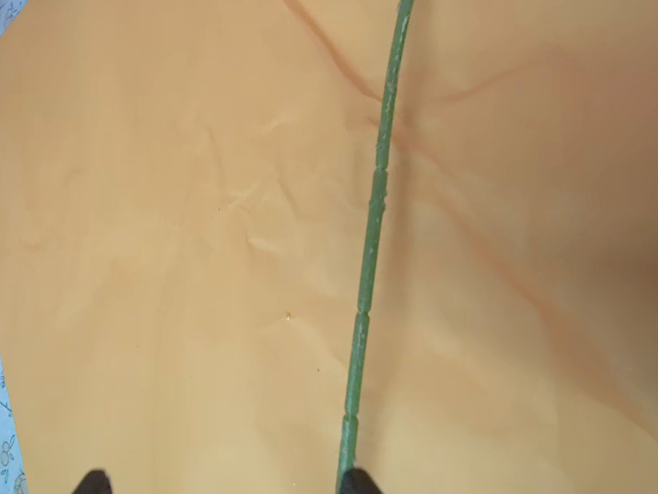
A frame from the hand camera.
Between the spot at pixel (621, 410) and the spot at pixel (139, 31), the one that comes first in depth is the spot at pixel (621, 410).
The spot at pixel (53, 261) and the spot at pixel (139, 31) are 15 cm apart.
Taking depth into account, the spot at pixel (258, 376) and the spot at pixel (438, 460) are 8 cm apart.
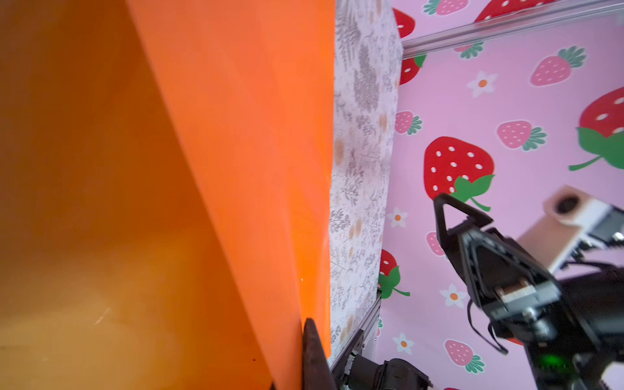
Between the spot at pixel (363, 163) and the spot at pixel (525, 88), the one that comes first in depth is the spot at pixel (363, 163).
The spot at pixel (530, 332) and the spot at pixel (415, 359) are 60 cm apart.
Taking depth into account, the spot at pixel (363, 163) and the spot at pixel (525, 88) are 48 cm apart.
